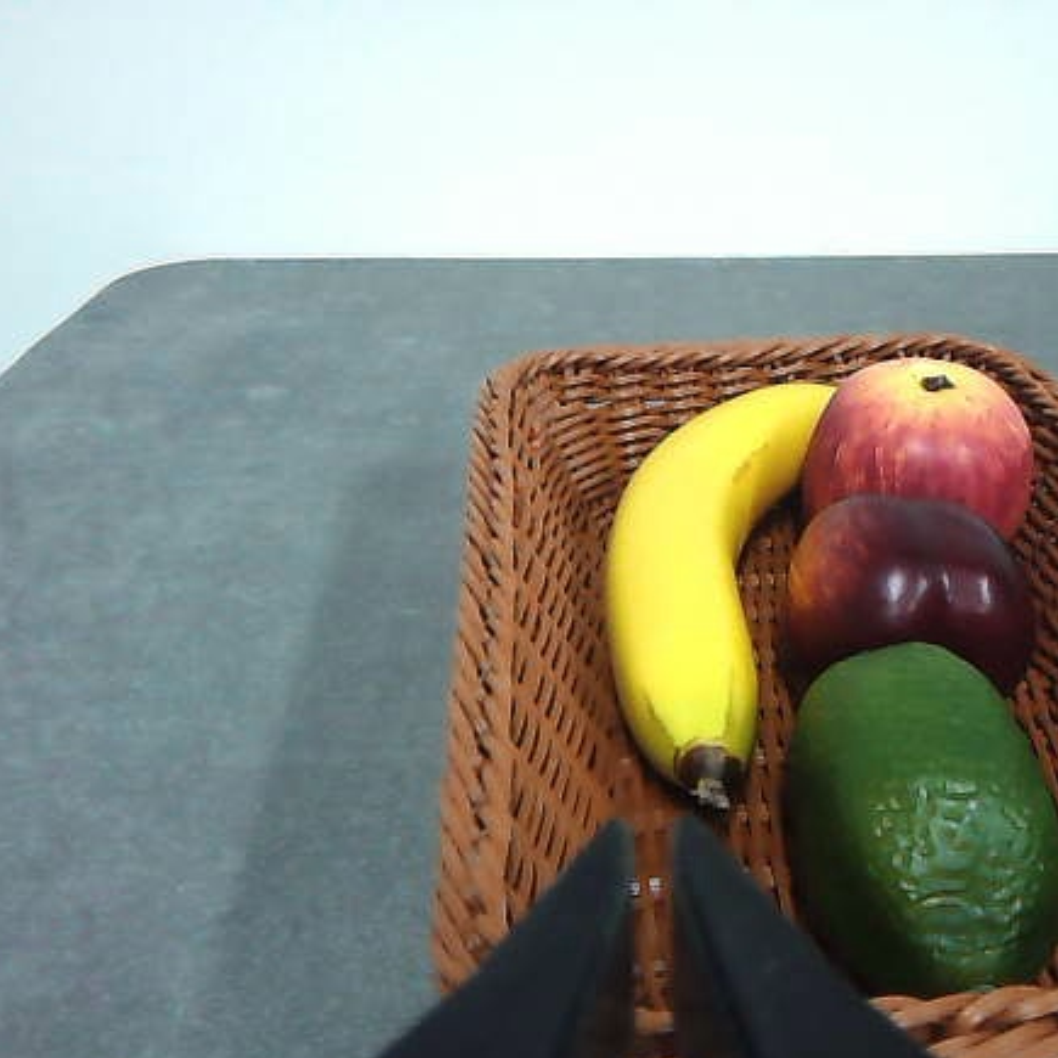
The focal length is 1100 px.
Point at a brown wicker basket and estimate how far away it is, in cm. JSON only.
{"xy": [511, 730], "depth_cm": 23.2}
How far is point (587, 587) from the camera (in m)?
0.336
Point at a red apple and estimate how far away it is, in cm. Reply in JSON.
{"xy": [923, 436], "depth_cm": 31.3}
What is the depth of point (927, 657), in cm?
25.0
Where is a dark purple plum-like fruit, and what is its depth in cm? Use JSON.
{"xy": [908, 577], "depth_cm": 27.2}
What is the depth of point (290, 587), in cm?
37.5
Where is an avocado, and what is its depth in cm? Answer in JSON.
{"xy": [927, 823], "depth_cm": 21.4}
